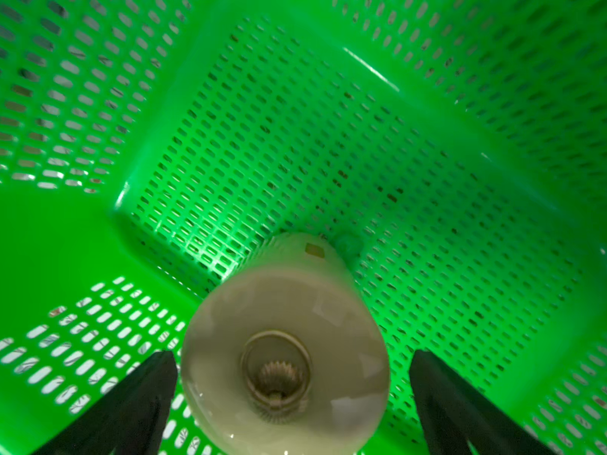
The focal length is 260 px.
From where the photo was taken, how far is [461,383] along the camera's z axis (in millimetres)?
78

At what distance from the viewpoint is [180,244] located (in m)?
0.18

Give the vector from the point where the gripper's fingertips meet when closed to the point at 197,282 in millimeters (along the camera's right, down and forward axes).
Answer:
(-77, -11, 92)

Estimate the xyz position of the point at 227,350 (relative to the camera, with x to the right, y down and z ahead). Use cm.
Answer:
(-2.7, 4.0, 8.8)

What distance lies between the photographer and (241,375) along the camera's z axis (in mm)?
87

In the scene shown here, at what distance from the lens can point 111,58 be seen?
0.13 metres

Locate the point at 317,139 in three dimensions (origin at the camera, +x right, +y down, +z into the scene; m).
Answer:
(0.009, -0.056, 0.172)

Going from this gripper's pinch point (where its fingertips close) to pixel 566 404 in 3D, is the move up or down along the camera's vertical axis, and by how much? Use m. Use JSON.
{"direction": "down", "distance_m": 0.053}

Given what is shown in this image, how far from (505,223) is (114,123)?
0.858ft

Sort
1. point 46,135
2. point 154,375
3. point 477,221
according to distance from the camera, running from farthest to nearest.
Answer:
point 477,221 > point 46,135 > point 154,375

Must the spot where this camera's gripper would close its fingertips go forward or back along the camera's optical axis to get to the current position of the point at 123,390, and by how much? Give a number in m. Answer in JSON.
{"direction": "back", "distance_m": 0.026}

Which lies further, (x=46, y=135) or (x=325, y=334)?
(x=46, y=135)

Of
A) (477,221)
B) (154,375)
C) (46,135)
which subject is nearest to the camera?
(154,375)

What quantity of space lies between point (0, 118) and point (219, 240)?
0.400ft

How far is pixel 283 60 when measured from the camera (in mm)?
167

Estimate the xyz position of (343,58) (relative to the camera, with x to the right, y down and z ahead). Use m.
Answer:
(0.025, -0.101, 0.163)

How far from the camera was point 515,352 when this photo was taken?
186 mm

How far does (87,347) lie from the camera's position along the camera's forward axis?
0.13 meters

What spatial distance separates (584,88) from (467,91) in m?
0.04

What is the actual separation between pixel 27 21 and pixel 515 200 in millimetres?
278

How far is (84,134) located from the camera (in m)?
0.14

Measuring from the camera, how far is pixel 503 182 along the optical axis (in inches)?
6.81

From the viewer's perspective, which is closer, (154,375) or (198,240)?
(154,375)

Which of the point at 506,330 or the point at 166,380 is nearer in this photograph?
the point at 166,380

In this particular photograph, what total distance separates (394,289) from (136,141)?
0.20m

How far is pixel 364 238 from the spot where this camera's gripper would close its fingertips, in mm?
105

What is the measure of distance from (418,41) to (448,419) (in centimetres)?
15.7
